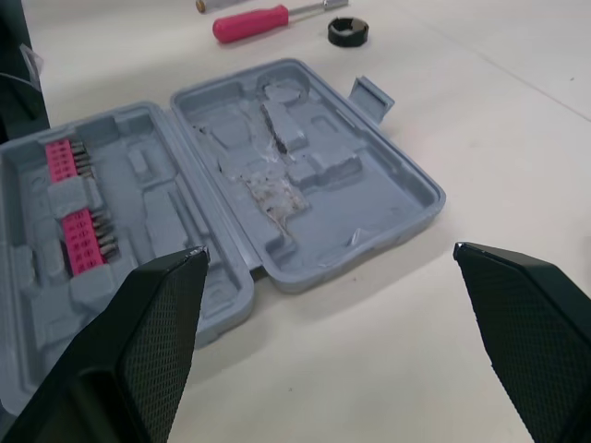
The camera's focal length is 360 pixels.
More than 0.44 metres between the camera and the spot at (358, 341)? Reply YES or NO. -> NO
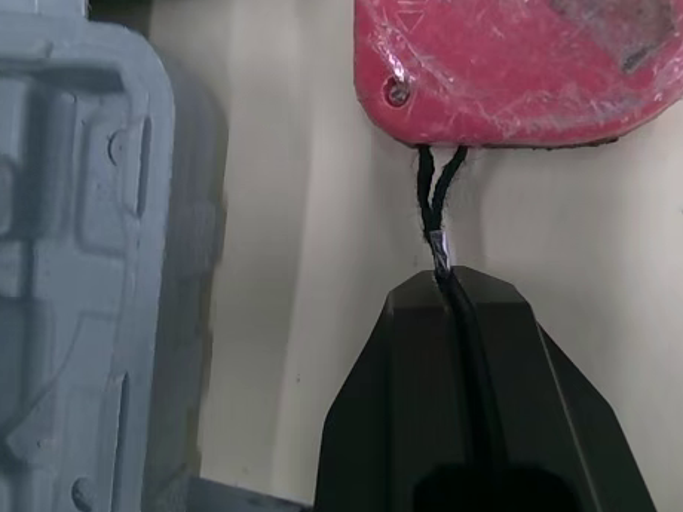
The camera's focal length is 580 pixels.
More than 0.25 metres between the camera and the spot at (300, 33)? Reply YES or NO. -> NO
